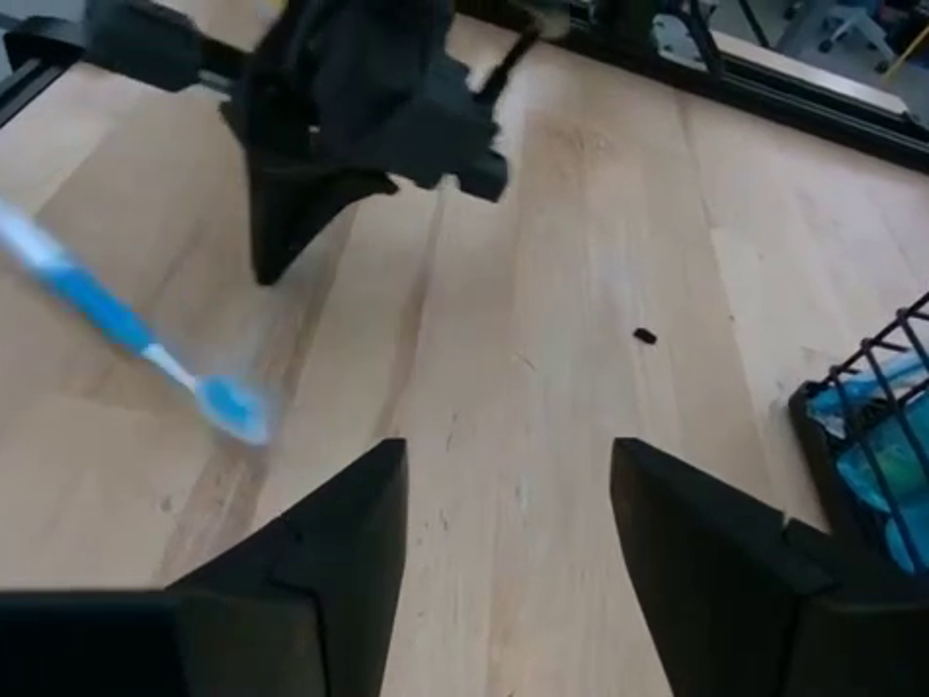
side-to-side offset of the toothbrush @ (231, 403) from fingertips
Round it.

10 cm to the left

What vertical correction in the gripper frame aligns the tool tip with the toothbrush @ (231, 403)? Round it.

5 cm down

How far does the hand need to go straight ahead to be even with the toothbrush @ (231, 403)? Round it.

14 cm

